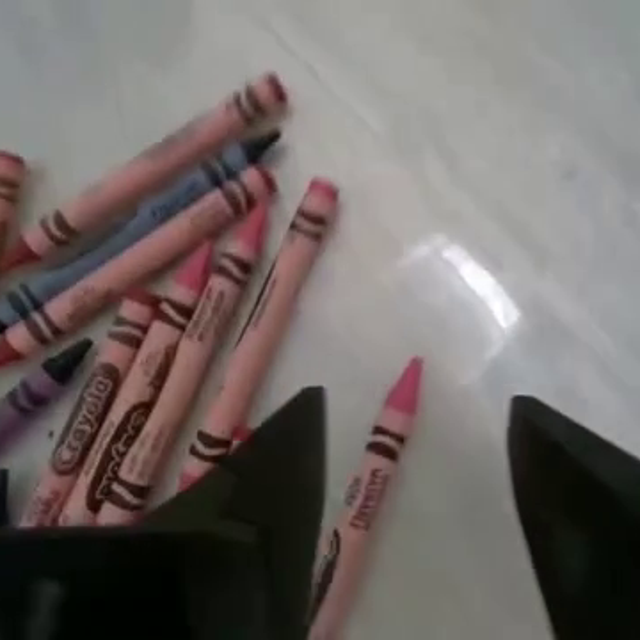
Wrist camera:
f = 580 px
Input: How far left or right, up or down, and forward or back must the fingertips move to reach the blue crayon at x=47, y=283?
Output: Left 0.092 metres, up 0.014 metres and forward 0.045 metres
